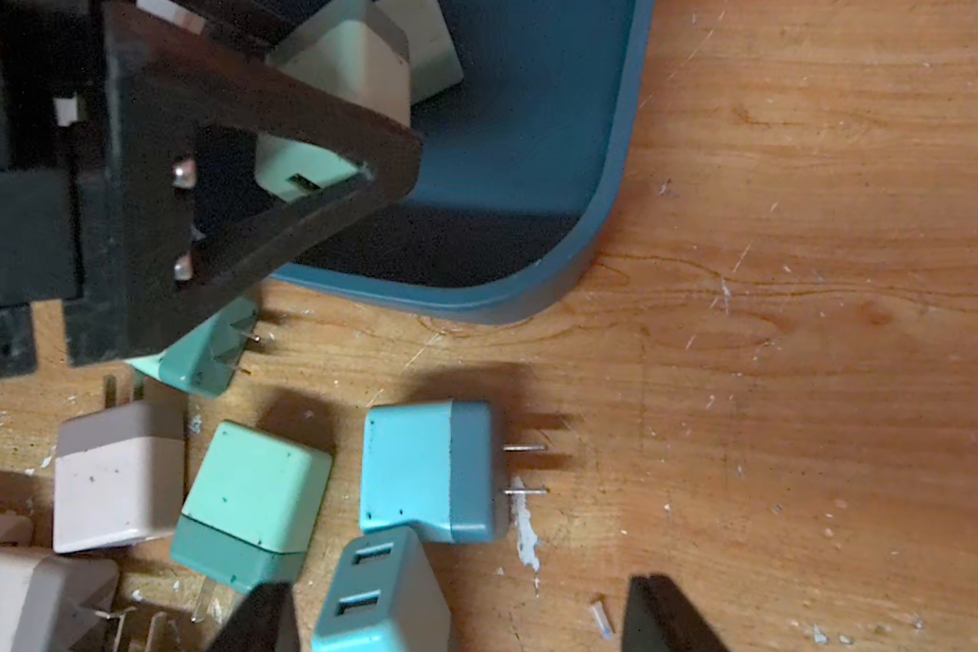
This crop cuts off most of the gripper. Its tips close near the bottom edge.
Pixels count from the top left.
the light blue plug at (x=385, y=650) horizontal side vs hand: Left.
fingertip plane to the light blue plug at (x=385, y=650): 4.4 centimetres.
